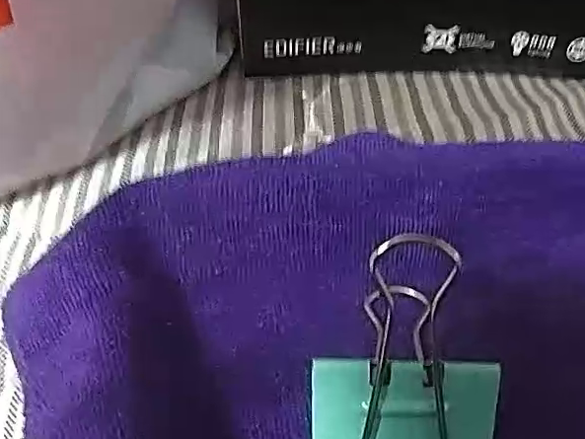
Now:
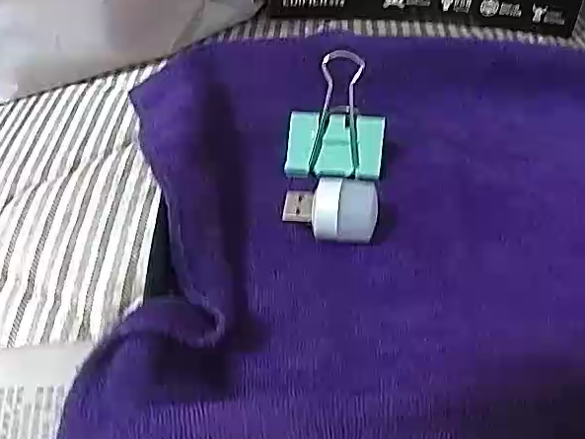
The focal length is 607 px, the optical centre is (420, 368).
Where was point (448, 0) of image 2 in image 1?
[521, 41]
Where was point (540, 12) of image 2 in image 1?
out of view
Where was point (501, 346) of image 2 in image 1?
out of view
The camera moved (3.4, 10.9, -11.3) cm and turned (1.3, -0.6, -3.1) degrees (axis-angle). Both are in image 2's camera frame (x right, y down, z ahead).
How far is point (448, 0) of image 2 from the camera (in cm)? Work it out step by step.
Same point in image 1: (521, 41)
Lens distortion: too large to triangulate
Estimated depth ≈ 34.3 cm
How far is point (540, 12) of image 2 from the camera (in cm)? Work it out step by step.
Same point in image 1: out of view, so can't triangulate
Estimated depth ≈ 35.5 cm
